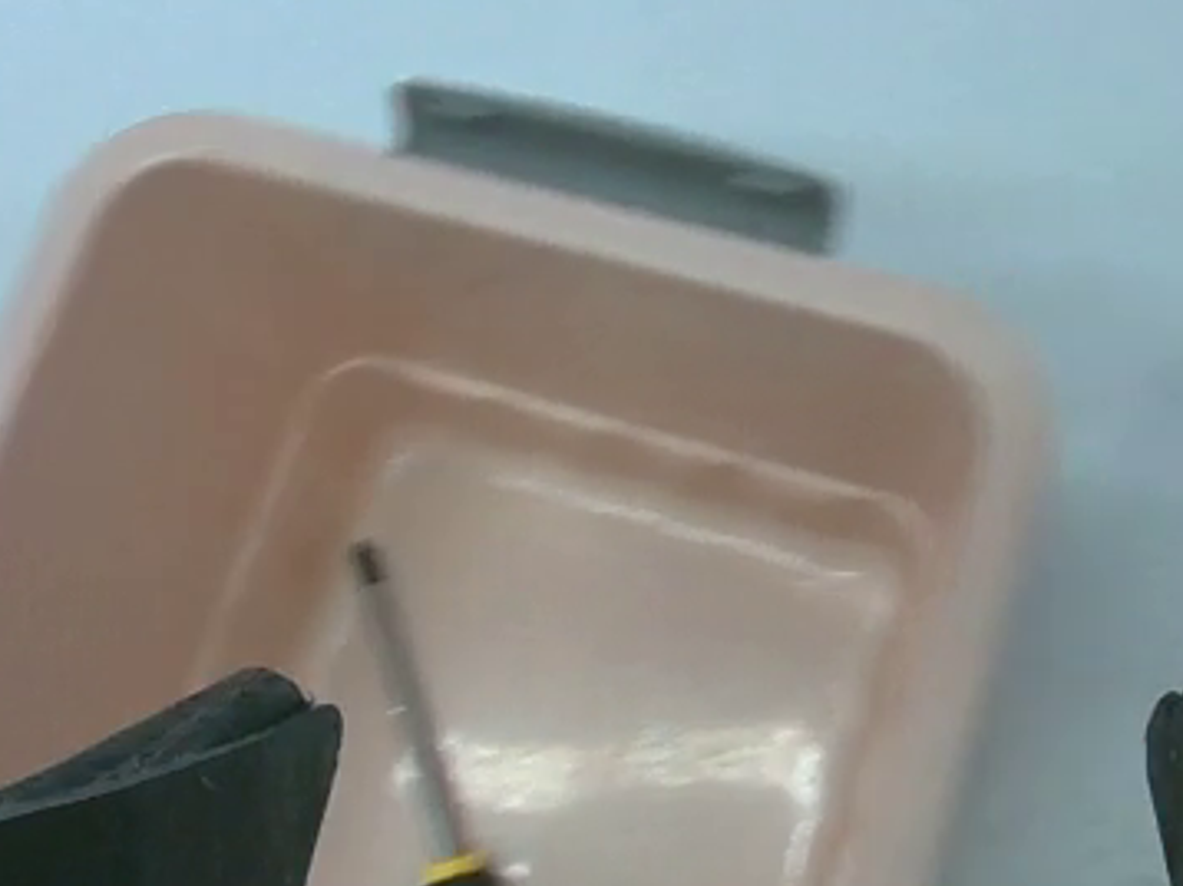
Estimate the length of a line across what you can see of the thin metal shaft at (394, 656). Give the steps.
Physical span ≈ 9.4 cm
Opposite edges: (359, 542), (456, 855)
Apparent span = √((456 - 359)² + (855 - 542)²) = 328 px
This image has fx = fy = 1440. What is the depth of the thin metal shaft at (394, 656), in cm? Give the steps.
Distance from the camera = focal length × physical span / apparent span = 1440 × 9.4 / 328 = 41.3 cm
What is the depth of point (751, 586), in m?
0.410
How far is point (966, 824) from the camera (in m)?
0.395
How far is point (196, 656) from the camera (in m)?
0.369
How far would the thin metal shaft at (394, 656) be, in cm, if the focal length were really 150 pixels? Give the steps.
Distance from the camera = focal length × physical span / apparent span = 150 × 9.4 / 328 = 4.3 cm
